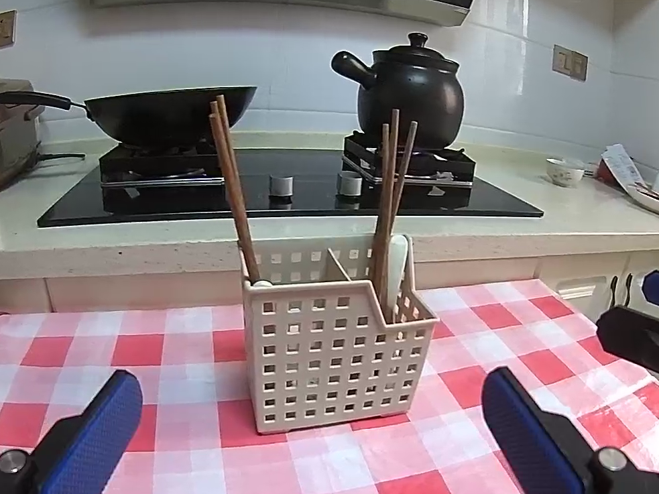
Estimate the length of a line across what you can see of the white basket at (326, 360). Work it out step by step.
Physical size ≈ 15.8 cm
Edges: (334, 238), (347, 421)
Apparent size = √((347 - 334)² + (421 - 238)²) = 183 px
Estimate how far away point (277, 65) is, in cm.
93.7
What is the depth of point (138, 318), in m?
0.472
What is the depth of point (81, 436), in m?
0.079
